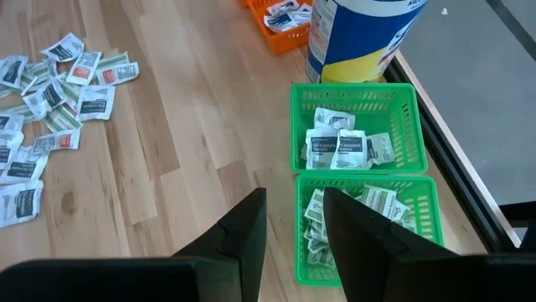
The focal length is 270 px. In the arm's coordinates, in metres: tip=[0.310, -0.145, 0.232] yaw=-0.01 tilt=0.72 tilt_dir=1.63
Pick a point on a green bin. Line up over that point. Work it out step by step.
Green bin: at (410, 126)
Going straight down, the gripper lands at: (292, 233)
Error right in the image ~ 0.144 m
Error up in the image ~ 0.121 m
Image right, in the arm's axes = (cos(yaw), sin(yaw)) = (cos(-0.01), sin(-0.01)) = (1.000, -0.010)
Image up, in the arm's axes = (-sin(yaw), cos(yaw)) = (0.010, 1.000)
Move = error right * image right + error up * image up = 0.144 * (1.000, -0.010) + 0.121 * (0.010, 1.000) = (0.145, 0.120) m
New position = tip + move = (0.310, -0.145) + (0.145, 0.120) = (0.455, -0.025) m
Distance to move = sqrt(0.145**2 + 0.120**2) = 0.188 m
Lined up already (within 0.02 m)? 0.188 >= 0.02, so no
